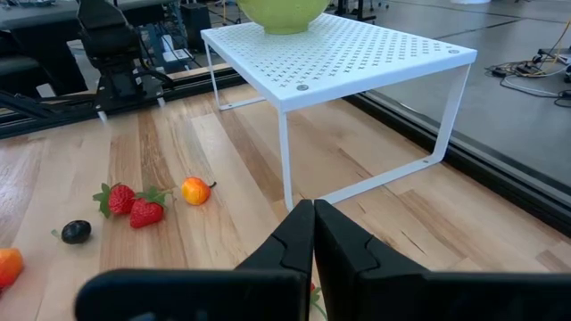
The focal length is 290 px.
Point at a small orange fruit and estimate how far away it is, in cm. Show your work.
Location: (11, 257)
Endpoints: (11, 248), (11, 284)
Span in the image = 284 − 248 = 36 px
Actual span ≈ 3.3 cm
Distance = focal length × actual span ÷ span in the image = 290 × 3.3 ÷ 36 = 26.6 cm
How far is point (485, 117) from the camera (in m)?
2.239
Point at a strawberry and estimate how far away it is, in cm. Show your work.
Location: (116, 199)
Endpoints: (113, 212), (114, 186)
Span in the image = √((114 − 113)² + (212 − 186)²) = 26 px
Actual span ≈ 3.0 cm
Distance = focal length × actual span ÷ span in the image = 290 × 3.0 ÷ 26 = 33.5 cm
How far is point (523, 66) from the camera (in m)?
2.981
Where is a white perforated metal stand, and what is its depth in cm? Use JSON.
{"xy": [319, 65], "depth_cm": 28.4}
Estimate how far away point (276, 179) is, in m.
0.363
